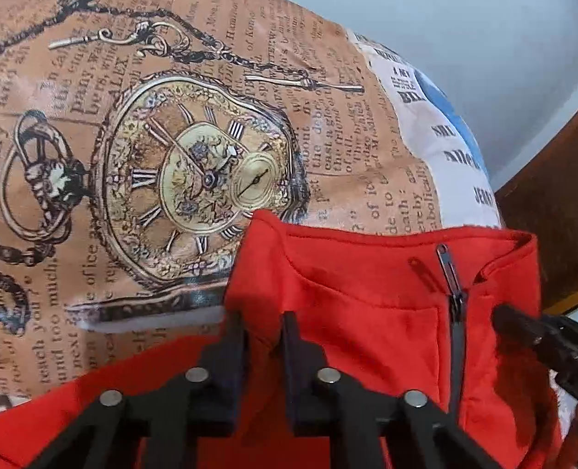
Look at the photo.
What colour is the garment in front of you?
The garment is bright red.
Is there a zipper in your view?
Yes, there is.
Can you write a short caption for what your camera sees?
A red zip-up garment lies against a vintage-style print of an ornate clock and text, with black gripper parts in front.
What's the depth of the point at (162, 161) in this frame in millimetres? Roughly is fine.
About 106 millimetres.
Distance of the point at pixel (33, 184) from the lens in millimetres? Roughly is fine.
70 millimetres from the camera.
Along the viewing direction, how far away is the point at (176, 386) in millimetres? Roughly is fine.
64 millimetres or so.
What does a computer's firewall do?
Filters network traffic to block unwanted connections.
